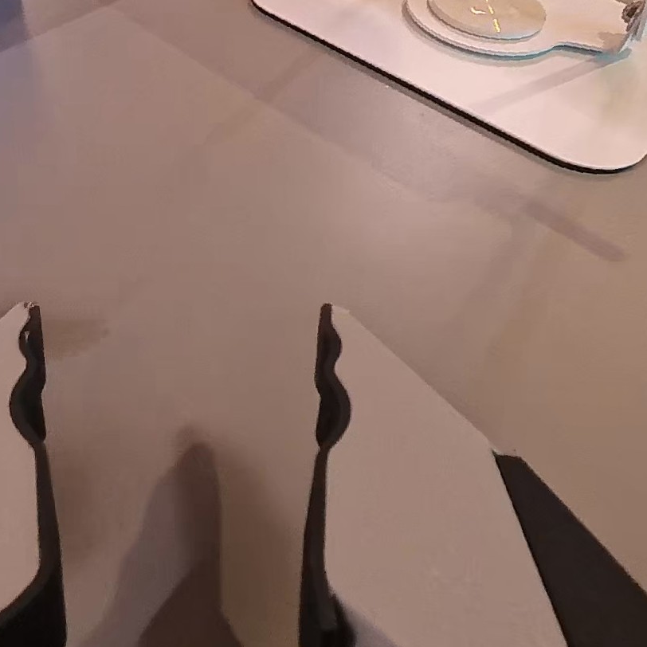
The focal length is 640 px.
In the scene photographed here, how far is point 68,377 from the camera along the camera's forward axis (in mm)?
196

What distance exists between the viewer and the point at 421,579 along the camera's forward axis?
7.5cm

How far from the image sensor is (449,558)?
7.9 cm

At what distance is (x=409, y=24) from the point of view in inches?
15.07

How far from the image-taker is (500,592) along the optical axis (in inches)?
2.99

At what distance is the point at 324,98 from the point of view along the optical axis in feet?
1.08

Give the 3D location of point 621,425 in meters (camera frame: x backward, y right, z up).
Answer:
(-0.236, 0.091, -0.035)

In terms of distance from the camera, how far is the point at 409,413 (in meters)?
0.10

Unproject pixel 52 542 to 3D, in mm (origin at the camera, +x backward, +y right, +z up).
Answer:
(-69, -33, -26)

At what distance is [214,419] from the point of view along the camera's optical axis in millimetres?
199

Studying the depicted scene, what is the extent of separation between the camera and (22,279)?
8.56 inches

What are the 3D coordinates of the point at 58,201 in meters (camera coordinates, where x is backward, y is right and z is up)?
(-0.246, -0.110, 0.049)
